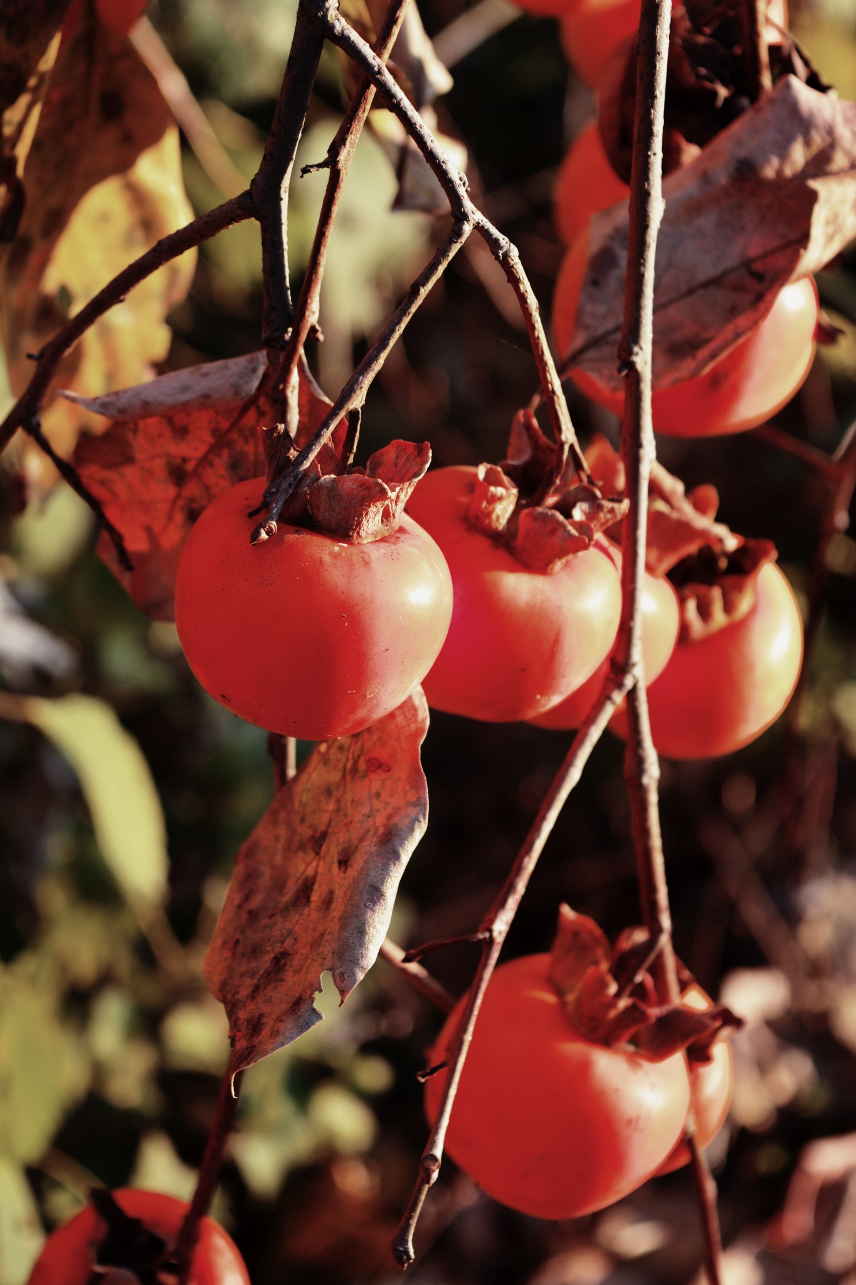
width check, the persimmon fruit @ column 307, row 620 vs 3 cm: is it wider
Yes or no?

Yes.

Measure longest side of the thin twig @ column 494, row 947. Use centimetres. Leave out the unit.

15.6

What length does the curled dry leaf @ column 318, row 880 have (centimetres)? Leave out the unit.

10.5

How much is the width of the curled dry leaf @ column 318, row 880 (centimetres)? Leave out the unit.

4.0

